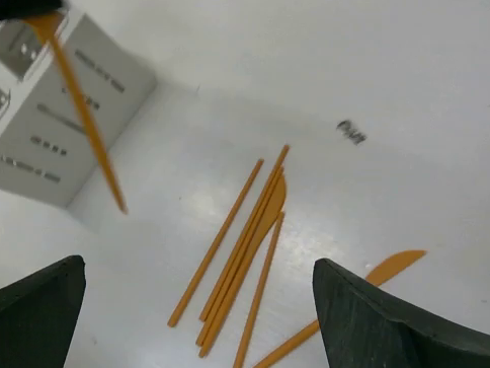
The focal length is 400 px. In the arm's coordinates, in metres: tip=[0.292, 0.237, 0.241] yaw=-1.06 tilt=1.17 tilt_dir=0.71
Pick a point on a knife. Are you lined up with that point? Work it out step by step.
Knife: at (386, 274)
Spot straight below the gripper: (313, 296)
Offset right in the picture ~ 0.061 m
Offset up in the picture ~ 0.016 m
Picture right, in the arm's axes = (cos(yaw), sin(yaw)) = (cos(-1.06), sin(-1.06)) = (0.489, -0.872)
Picture up, in the arm's axes = (-sin(yaw), cos(yaw)) = (0.872, 0.489)
Move = offset right * picture right + offset up * picture up = 0.061 * (0.489, -0.872) + 0.016 * (0.872, 0.489) = (0.044, -0.045) m
Target = tip + move = (0.292, 0.237) + (0.044, -0.045) = (0.336, 0.192) m
Length of the move = sqrt(0.044**2 + (-0.045)**2) = 0.063 m
Lined up (within 0.02 m)? 0.063 >= 0.02, so no
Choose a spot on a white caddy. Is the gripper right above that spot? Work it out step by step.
White caddy: at (52, 117)
Spot straight below the gripper: (313, 296)
Offset right in the picture ~ -0.226 m
Offset up in the picture ~ 0.171 m
Picture right, in the arm's axes = (cos(yaw), sin(yaw)) = (cos(-1.06), sin(-1.06)) = (0.489, -0.872)
Picture up, in the arm's axes = (-sin(yaw), cos(yaw)) = (0.872, 0.489)
Move = offset right * picture right + offset up * picture up = -0.226 * (0.489, -0.872) + 0.171 * (0.872, 0.489) = (0.039, 0.281) m
Target = tip + move = (0.292, 0.237) + (0.039, 0.281) = (0.331, 0.518) m
Length of the move = sqrt(0.039**2 + 0.281**2) = 0.284 m
Lined up (within 0.02 m)? 0.284 >= 0.02, so no
